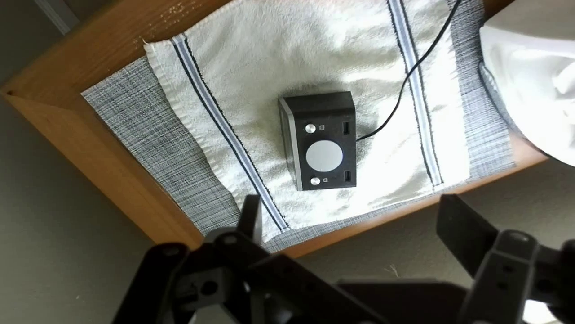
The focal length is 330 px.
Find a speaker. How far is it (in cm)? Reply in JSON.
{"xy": [324, 144], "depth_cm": 35.2}
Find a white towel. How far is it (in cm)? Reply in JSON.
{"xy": [269, 59], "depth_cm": 36.7}
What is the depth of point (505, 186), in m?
0.465
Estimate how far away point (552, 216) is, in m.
0.471
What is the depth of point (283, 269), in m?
0.091
